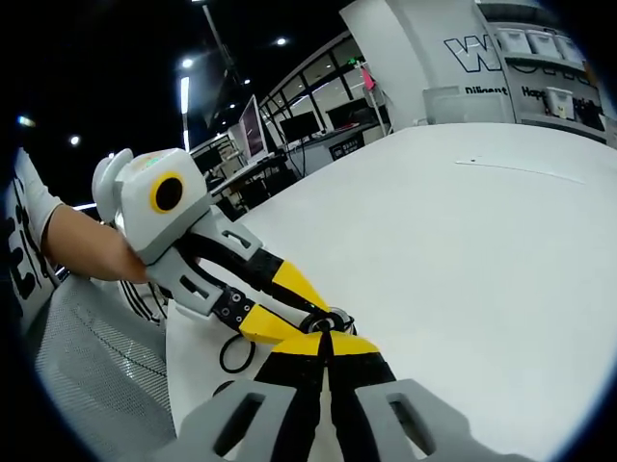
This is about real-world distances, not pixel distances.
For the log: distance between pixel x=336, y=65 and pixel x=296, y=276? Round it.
I get 391 centimeters.

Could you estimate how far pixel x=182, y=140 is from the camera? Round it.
358 centimeters from the camera.

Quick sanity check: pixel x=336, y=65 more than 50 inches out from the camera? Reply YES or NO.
YES

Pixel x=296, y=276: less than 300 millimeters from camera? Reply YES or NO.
YES

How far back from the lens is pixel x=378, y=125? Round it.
About 210 centimeters from the camera.

